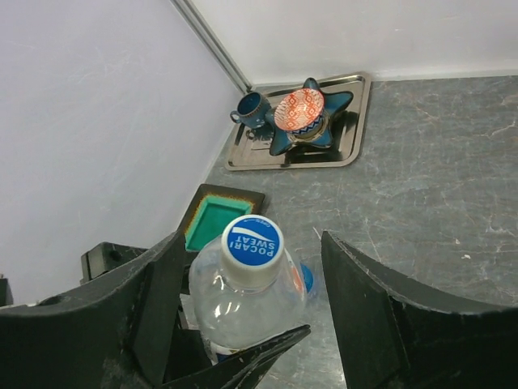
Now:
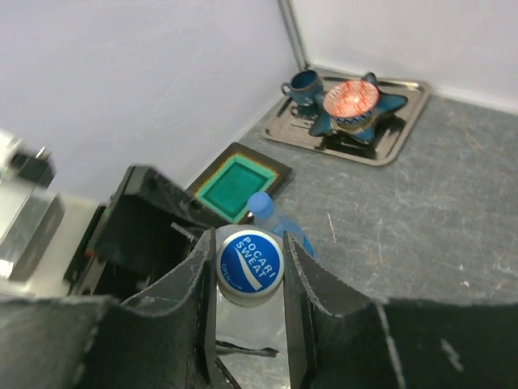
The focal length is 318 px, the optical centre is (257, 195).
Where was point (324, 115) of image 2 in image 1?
[279, 132]
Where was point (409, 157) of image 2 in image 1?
[372, 148]
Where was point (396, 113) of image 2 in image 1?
[346, 109]
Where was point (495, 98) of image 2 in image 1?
[431, 68]
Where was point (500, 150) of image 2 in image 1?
[453, 115]
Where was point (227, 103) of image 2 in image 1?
[182, 148]
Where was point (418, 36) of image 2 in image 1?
[341, 32]
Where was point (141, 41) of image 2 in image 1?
[77, 118]
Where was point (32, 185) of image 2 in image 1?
out of view
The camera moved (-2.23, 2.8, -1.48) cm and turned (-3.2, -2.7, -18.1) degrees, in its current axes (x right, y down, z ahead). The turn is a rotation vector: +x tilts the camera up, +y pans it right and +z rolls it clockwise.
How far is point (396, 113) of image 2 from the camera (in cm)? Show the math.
Same point in image 1: (346, 109)
Lens distortion: small
Without the rotation = (346, 109) rotated by (3.2, 2.7, 18.1) degrees = (390, 124)
Disparity in y = 124 - 113 = 11 px
Pixels from centre = 124 - 195 = -71 px
Depth = (focal length · move down - pixels from centre · move ahead) / disparity = (318 · 2.8 - (-71) · (-1.48)) / 11 = (890.4 - 105.08) / 11 = 785.32 / 11 = 71.4 cm
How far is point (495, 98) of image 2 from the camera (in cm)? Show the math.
Same point in image 1: (431, 68)
Lens distortion: small
Without the rotation = (431, 68) rotated by (3.2, 2.7, 18.1) degrees = (490, 110)
Disparity in y = 110 - 98 = 12 px
Pixels from centre = 110 - 195 = -85 px
Depth = (focal length · move down - pixels from centre · move ahead) / disparity = (318 · 2.8 - (-85) · (-1.48)) / 12 = (890.4 - 125.8) / 12 = 764.6 / 12 = 63.7 cm
